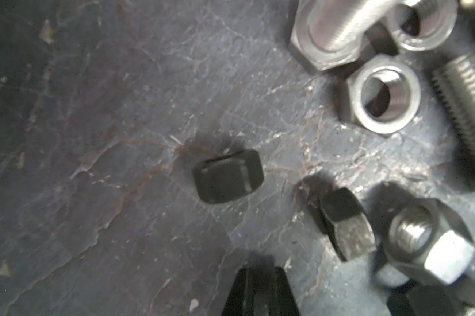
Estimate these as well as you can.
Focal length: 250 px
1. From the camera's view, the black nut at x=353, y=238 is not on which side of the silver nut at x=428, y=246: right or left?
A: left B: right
B
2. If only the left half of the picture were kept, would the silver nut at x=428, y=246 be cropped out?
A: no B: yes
B
